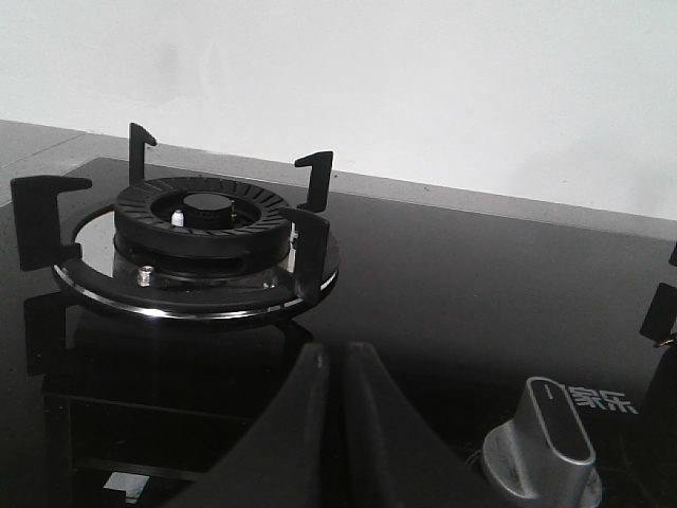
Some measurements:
Q: Give me the range from the camera to the knob at [550, 423].
A. 18 cm B. 8 cm C. 12 cm D. 5 cm
A: A.
Q: Give me the range from the camera to pixel [597, 219].
A. 57 cm B. 33 cm
A: A.
Q: Give me the range from the camera to pixel [39, 180].
A. 26 cm B. 15 cm
A: A.
